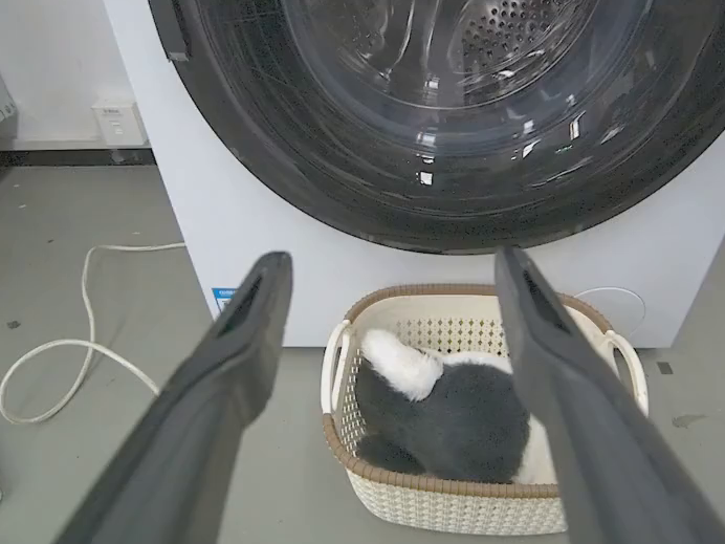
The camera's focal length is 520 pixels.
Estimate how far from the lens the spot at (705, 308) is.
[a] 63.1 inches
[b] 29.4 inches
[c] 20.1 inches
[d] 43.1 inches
[b]
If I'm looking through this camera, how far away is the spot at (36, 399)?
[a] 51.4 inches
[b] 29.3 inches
[b]
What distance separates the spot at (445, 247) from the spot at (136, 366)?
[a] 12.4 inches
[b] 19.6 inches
[b]
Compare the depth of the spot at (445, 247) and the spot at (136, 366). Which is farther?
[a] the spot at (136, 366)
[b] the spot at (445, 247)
[a]
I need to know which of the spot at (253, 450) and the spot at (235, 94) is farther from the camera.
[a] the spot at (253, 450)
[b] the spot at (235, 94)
[a]
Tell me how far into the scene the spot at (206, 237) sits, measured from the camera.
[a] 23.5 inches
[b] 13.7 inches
[a]
